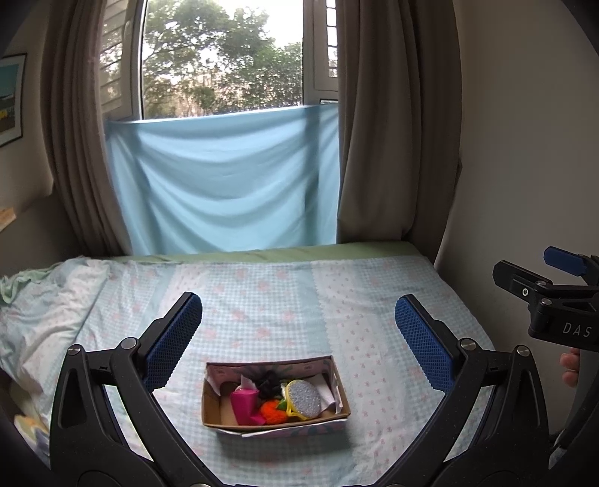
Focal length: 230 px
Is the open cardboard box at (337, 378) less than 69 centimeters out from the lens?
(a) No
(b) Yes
b
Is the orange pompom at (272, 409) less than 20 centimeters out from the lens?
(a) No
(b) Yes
a
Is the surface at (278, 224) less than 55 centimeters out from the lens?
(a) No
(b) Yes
a
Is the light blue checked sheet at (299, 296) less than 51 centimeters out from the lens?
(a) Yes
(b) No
b
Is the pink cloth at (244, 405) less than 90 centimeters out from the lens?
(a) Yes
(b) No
a
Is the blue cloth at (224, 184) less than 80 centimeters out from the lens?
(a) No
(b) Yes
a
